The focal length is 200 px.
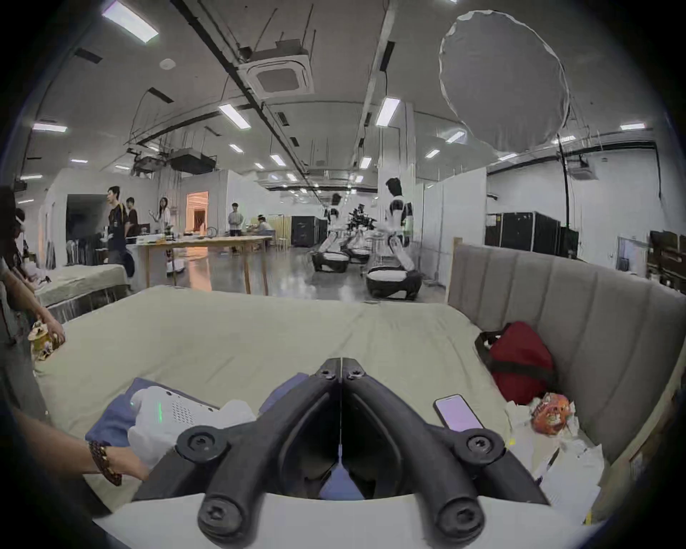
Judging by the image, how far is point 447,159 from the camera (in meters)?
7.259

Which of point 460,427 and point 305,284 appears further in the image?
point 305,284

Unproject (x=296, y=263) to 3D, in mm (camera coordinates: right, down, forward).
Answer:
(-1188, -286, 5000)

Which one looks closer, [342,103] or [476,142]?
[342,103]

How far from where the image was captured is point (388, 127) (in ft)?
16.547

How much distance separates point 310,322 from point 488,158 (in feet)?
31.367

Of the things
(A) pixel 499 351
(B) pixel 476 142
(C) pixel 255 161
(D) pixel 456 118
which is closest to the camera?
(A) pixel 499 351

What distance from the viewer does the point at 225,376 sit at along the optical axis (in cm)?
42.5

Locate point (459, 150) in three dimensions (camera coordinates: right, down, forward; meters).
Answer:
(4.775, -5.097, 6.400)

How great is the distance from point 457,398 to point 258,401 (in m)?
0.457

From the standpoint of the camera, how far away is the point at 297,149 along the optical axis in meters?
8.082

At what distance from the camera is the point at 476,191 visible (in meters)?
2.086

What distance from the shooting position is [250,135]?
21.162ft

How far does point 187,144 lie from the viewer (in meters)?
5.130

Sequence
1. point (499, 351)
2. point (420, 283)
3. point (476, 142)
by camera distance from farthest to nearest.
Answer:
1. point (476, 142)
2. point (420, 283)
3. point (499, 351)

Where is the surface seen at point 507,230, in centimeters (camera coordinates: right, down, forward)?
(325.4, -86.7, 308.3)

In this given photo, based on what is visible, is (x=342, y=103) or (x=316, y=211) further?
(x=316, y=211)

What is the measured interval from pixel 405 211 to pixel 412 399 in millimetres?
2233

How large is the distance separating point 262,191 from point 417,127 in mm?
6759

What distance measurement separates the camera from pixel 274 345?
608mm

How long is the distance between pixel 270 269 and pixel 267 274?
547 mm

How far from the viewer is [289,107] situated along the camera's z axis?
5.094 metres

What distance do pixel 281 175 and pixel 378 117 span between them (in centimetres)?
559.1
